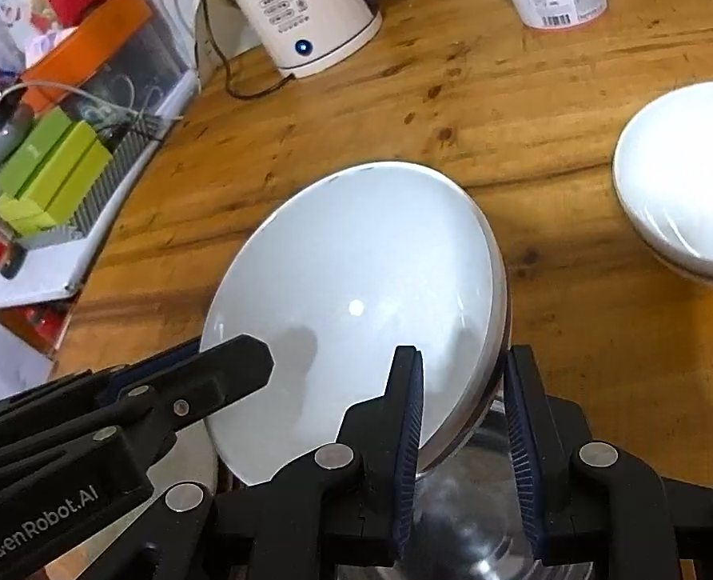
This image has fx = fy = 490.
pixel (523,81) camera range: 345 millimetres
3D distance between pixel (249,418) and pixel (523,81): 321 millimetres
pixel (249,418) compared to pixel (87,319), nearer: Pixel (249,418)
distance from camera to pixel (104,343): 439 millimetres
real distance pixel (287,82) to pixel (63,6): 462 millimetres
pixel (287,82) depth (from camera): 553 millimetres
pixel (239,259) depth value: 184 millimetres
